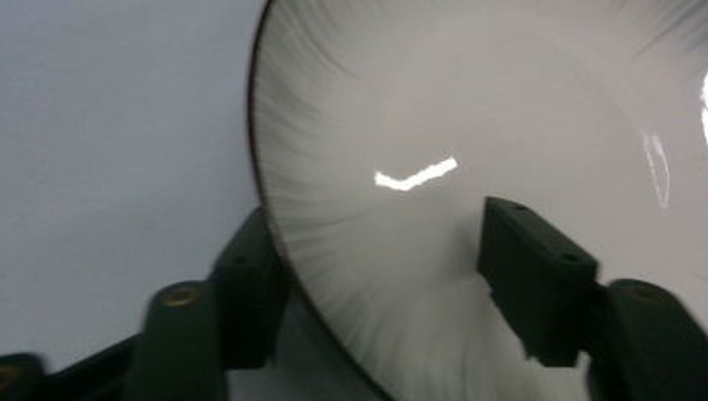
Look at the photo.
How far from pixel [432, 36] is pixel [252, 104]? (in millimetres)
Approx. 75 millimetres
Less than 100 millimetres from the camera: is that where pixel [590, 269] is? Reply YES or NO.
YES
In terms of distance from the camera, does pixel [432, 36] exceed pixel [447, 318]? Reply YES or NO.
YES
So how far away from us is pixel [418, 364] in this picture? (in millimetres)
Approx. 101 millimetres
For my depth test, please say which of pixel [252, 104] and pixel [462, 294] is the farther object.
Pixel [462, 294]
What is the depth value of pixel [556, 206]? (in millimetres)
Approx. 117 millimetres
